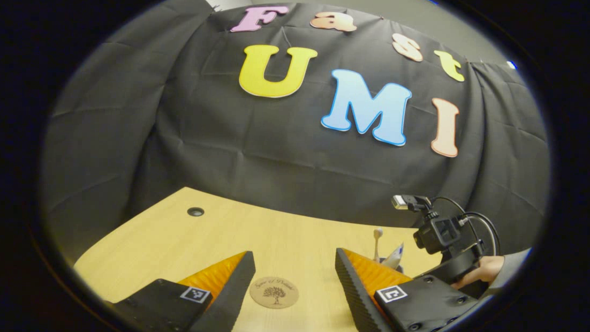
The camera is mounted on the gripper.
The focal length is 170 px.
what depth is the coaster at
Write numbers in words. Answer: twenty-seven centimetres
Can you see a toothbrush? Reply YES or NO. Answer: NO
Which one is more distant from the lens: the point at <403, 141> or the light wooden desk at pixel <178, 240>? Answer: the point at <403, 141>
